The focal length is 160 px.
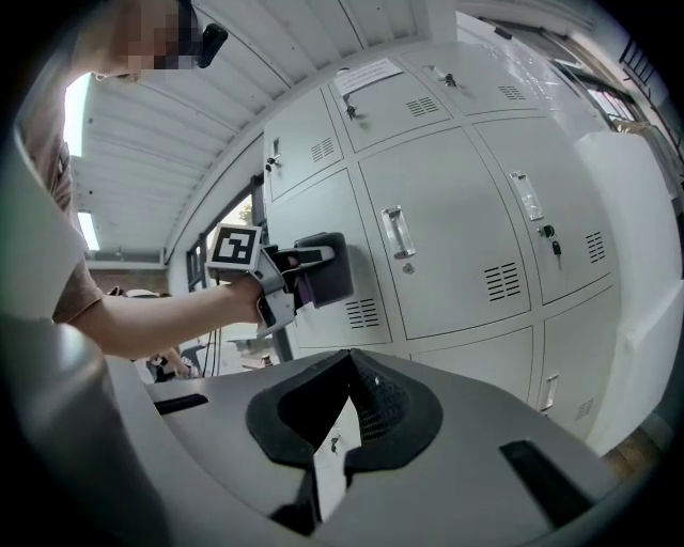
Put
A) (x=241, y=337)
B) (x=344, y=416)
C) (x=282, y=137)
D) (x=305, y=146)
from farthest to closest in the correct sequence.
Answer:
(x=241, y=337), (x=282, y=137), (x=305, y=146), (x=344, y=416)

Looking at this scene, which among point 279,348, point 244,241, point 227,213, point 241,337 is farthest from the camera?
point 227,213

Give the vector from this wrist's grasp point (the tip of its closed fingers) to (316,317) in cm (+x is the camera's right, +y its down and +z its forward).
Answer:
(-6.9, 6.2, 28.0)

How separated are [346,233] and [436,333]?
0.923ft

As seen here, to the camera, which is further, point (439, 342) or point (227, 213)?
point (227, 213)

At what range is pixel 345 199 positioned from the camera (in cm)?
35.9

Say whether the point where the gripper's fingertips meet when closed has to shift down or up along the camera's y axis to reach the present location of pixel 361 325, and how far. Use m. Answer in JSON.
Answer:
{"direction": "down", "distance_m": 0.065}

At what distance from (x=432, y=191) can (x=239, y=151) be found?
1947 mm

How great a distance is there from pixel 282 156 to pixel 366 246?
1.436ft

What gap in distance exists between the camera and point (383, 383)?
7.1 centimetres

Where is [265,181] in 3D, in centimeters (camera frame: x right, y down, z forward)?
(-28.6, -31.5, 48.6)

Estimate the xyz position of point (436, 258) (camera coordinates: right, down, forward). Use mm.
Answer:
(168, -25, 281)

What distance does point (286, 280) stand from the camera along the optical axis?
0.235 m

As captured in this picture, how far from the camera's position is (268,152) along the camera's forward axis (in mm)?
489

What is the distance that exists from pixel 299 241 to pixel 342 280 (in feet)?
0.330

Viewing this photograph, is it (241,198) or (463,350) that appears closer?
(463,350)

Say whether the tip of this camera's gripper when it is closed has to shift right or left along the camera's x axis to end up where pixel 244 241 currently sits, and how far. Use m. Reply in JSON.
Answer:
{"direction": "left", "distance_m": 0.128}

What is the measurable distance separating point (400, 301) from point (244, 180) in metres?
2.210

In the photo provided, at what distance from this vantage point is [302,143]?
1.382 feet

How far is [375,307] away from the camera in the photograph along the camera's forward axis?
12.95 inches

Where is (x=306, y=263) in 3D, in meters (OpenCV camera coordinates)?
(-0.063, -0.012, 0.241)

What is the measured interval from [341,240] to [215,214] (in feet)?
8.845

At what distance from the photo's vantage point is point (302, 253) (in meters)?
0.241

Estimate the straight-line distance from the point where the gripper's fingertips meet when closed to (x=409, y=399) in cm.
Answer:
6.2

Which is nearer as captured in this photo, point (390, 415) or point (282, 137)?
point (390, 415)

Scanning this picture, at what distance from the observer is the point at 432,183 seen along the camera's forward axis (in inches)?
11.06

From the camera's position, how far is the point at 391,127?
311 mm
